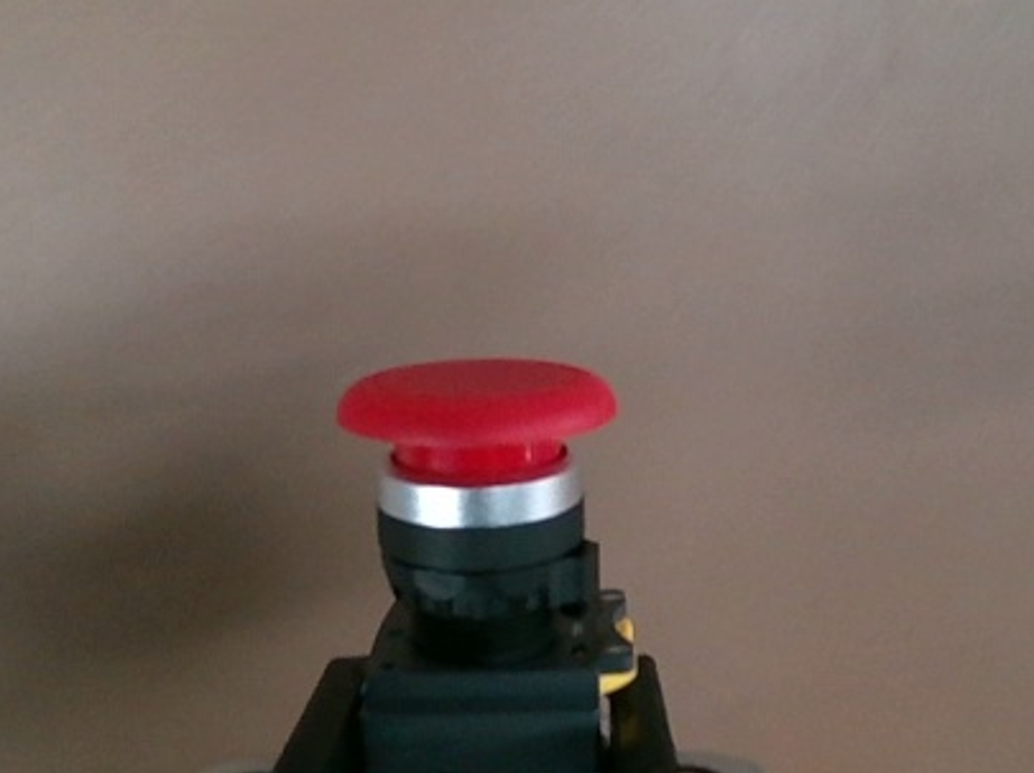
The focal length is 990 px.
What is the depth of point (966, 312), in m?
0.34
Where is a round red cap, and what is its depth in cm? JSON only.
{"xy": [488, 419], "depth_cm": 12.9}
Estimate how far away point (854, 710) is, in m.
0.37
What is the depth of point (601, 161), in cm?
33.0
